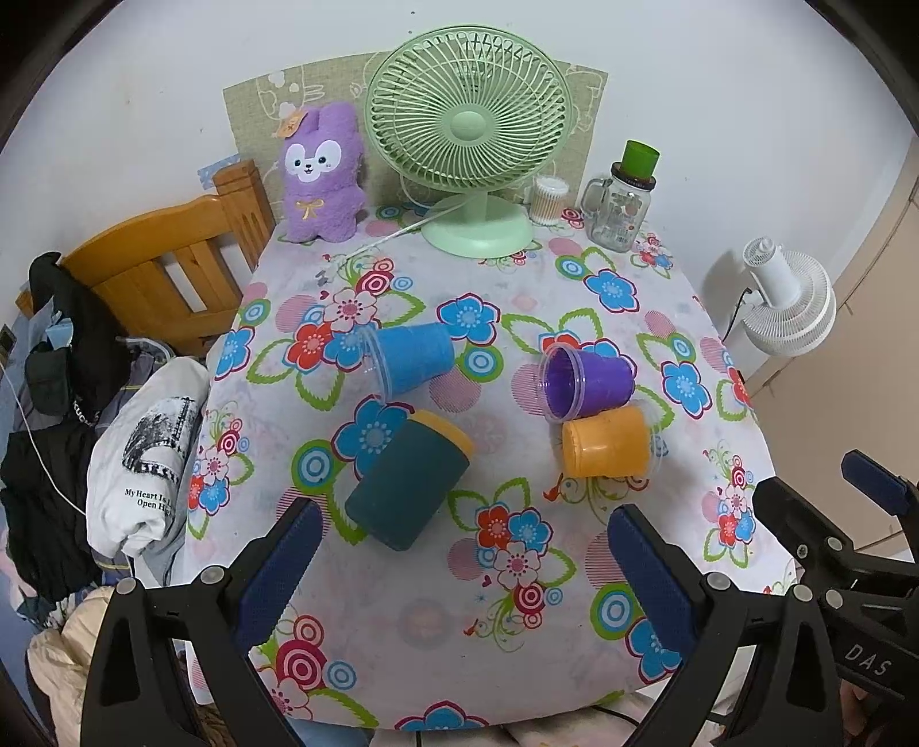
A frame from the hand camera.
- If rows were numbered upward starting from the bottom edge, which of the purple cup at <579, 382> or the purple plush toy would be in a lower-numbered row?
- The purple cup.
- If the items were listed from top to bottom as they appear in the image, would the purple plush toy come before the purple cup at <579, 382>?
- Yes.
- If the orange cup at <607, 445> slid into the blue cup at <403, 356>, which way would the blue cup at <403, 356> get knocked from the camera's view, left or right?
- Left.
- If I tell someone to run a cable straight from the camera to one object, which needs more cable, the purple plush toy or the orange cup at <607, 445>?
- The purple plush toy.
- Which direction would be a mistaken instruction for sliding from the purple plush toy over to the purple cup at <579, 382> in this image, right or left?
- Left.
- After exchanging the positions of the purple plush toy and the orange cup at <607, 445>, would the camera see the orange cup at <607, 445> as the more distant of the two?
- Yes.
